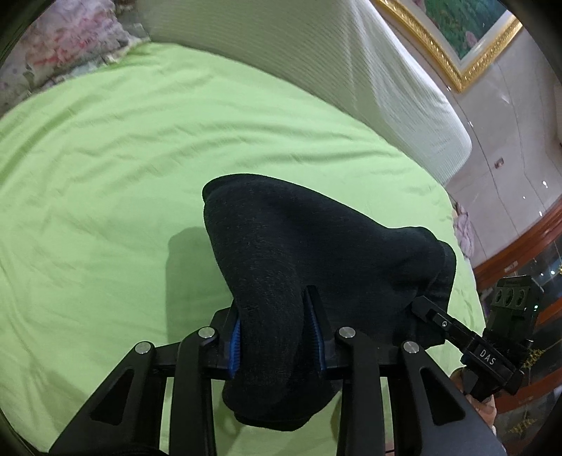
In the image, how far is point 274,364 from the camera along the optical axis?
84 millimetres

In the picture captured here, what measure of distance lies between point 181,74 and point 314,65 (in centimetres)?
30.2

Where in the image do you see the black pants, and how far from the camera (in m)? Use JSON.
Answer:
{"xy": [302, 253], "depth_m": 0.119}

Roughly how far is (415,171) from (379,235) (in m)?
0.695

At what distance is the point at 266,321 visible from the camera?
8.6 centimetres

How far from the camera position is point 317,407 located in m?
0.085

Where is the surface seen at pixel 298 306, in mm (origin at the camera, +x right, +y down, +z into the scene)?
(11, 32, 96)

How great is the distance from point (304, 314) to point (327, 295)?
2.6 cm

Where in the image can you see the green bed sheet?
(105,158)

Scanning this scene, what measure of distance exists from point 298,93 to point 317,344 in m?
0.513

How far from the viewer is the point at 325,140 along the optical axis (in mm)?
408

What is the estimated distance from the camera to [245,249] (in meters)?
0.103

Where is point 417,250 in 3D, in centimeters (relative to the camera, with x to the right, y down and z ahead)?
(10.2, 1.2, 13.5)

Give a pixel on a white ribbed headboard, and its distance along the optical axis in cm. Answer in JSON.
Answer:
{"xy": [316, 63], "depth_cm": 39.1}

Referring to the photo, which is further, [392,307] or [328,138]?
[328,138]

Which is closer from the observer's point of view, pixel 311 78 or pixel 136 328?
pixel 136 328

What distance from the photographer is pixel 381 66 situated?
0.410 m

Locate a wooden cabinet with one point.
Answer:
[527, 253]

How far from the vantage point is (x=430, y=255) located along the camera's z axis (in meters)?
0.141

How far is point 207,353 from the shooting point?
0.066 m

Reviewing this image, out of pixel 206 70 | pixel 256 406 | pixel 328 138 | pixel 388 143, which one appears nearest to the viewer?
pixel 256 406
